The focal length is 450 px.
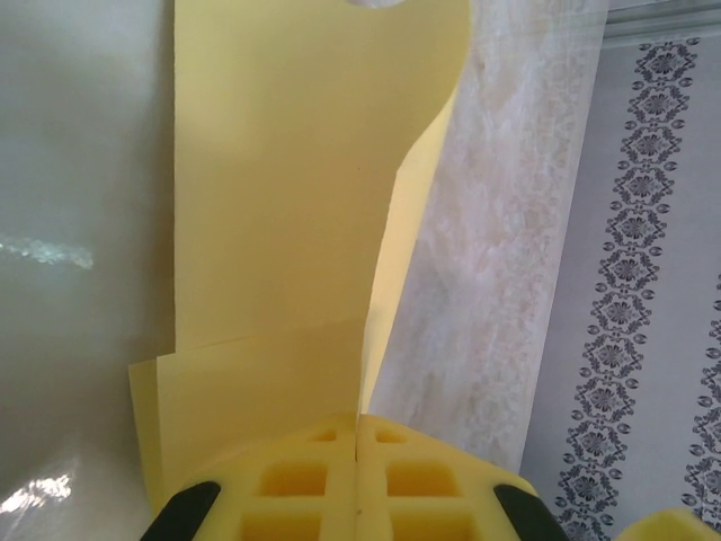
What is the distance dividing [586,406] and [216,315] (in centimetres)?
62.3

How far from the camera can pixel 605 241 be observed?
614mm

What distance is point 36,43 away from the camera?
7.1 centimetres

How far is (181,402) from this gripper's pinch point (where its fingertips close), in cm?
4.2

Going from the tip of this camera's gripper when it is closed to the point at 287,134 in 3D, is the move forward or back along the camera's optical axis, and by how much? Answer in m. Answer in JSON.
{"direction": "forward", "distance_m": 0.023}

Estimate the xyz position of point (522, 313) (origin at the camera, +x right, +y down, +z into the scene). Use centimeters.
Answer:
(15.5, 3.6, 40.6)

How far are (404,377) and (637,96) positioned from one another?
0.64 metres

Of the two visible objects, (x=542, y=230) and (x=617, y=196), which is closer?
(x=542, y=230)

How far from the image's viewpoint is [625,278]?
0.60m

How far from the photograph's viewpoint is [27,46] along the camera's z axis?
0.229ft

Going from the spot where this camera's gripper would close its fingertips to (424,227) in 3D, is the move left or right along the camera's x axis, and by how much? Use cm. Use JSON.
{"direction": "right", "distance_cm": 3.1}

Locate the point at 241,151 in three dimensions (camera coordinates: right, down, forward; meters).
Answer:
(-0.027, -0.029, 0.106)

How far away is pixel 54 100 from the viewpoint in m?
0.07

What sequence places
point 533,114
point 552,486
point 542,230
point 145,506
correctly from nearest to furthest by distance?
point 145,506 → point 533,114 → point 542,230 → point 552,486

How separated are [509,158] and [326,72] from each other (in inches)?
8.23

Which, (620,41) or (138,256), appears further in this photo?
(620,41)

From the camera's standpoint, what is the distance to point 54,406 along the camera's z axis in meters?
0.08

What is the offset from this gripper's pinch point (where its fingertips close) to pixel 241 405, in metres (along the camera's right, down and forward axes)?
(-0.029, -0.001, 0.020)

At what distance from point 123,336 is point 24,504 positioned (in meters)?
0.03

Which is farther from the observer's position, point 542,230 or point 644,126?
point 644,126

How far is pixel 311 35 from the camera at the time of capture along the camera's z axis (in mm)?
119

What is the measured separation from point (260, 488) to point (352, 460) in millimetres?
14

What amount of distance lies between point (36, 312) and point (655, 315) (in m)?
0.67

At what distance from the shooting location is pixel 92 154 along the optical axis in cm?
8.0

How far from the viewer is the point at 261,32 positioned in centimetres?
10.5

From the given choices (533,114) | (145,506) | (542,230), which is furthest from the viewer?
(542,230)

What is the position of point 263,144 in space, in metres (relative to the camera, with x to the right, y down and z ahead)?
(-0.023, -0.032, 0.111)
